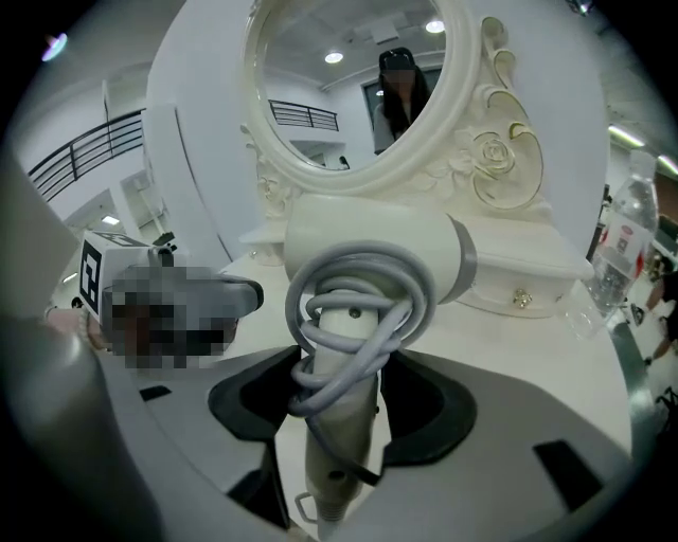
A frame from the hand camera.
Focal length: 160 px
1. What depth would a depth sensor at the camera report for the white plastic hair dryer located at (371, 254)?
A) 35 mm
B) 68 mm
B
2. Range to the surface at (229, 271)?
A) 817 mm
B) 467 mm
C) 153 mm
D) 267 mm
B
3. does the surface at (268, 199) exceed 1000 mm in distance from the camera
A) Yes
B) No
B
4. How far do you reckon the surface at (229, 271) is from the white plastic hair dryer located at (371, 254)?
A) 553 mm
B) 1200 mm
A
5. Please give distance of the surface at (407, 272) from the surface at (316, 283).
A) 22 mm
B) 44 mm
B
6. If you stretched a string from the surface at (446, 249) straight to the surface at (207, 258), how long would it be?
A) 1362 mm
B) 4068 mm
C) 7032 mm
D) 2354 mm
A
7. The surface at (370, 179) from the surface at (268, 199), distance?
A) 195 mm
B) 116 mm
C) 547 mm
D) 327 mm
D
